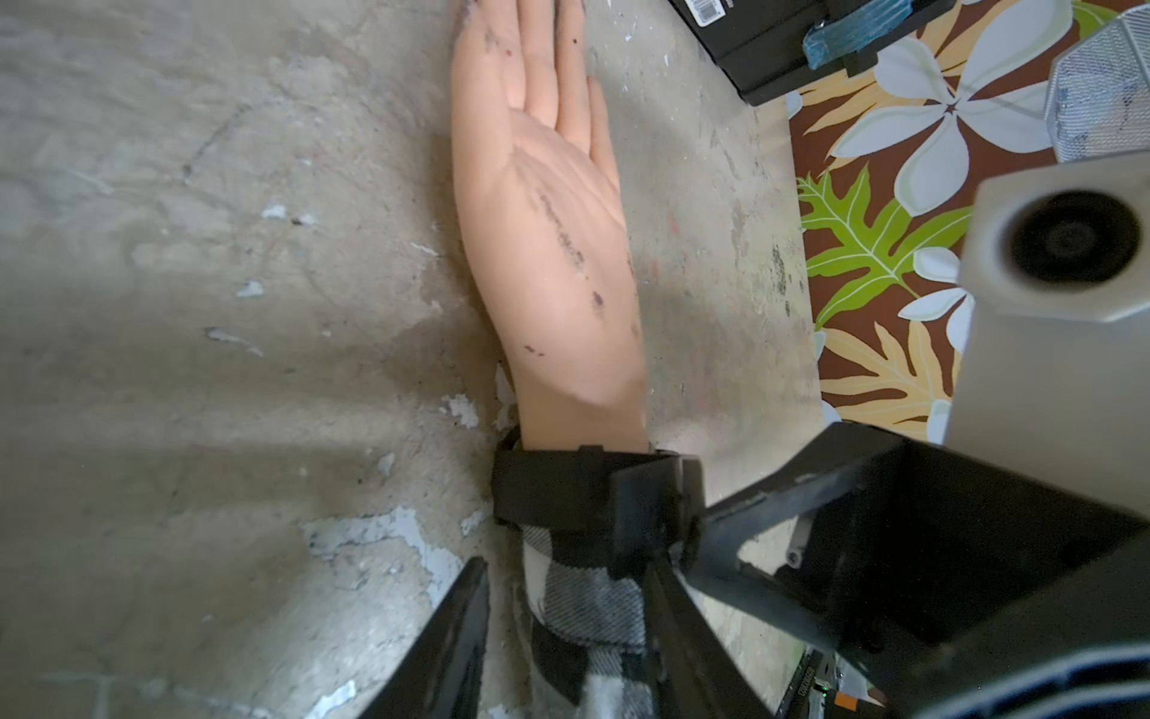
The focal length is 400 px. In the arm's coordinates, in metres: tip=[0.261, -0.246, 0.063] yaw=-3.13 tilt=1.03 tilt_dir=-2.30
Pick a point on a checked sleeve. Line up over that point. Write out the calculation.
Checked sleeve: pixel (590, 610)
Going straight down, the gripper lands at: (447, 546)
Offset right in the image ≈ 0.018 m
Offset up in the image ≈ -0.013 m
Image right, in the arm's axes = (cos(yaw), sin(yaw)) = (cos(-3.13), sin(-3.13)) = (-1.000, -0.012)
Image up, in the arm's axes = (-sin(yaw), cos(yaw)) = (0.012, -1.000)
Move = offset right × image right + offset up × image up = 0.018 × (-1.000, -0.012) + (-0.013) × (0.012, -1.000) = (-0.018, 0.013) m
New position = tip + move = (0.261, -0.246) + (-0.018, 0.013) = (0.243, -0.233) m
Length of the move = √((-0.018)² + 0.013²) = 0.022 m
Lined up before the move (within 0.02 m)? 0.022 ≥ 0.02, so no
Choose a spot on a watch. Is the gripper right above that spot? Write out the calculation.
Watch: pixel (554, 492)
Going straight down, the gripper lands at: (447, 546)
Offset right in the image ≈ 0.010 m
Offset up in the image ≈ 0.017 m
Image right, in the arm's axes = (cos(yaw), sin(yaw)) = (cos(-3.13), sin(-3.13)) = (-1.000, -0.012)
Image up, in the arm's axes = (-sin(yaw), cos(yaw)) = (0.012, -1.000)
Move = offset right × image right + offset up × image up = 0.010 × (-1.000, -0.012) + 0.017 × (0.012, -1.000) = (-0.010, -0.017) m
New position = tip + move = (0.261, -0.246) + (-0.010, -0.017) = (0.251, -0.263) m
Length of the move = √((-0.010)² + (-0.017)²) = 0.01972 m
Lined up (within 0.02 m)? 0.01972 < 0.02, so yes
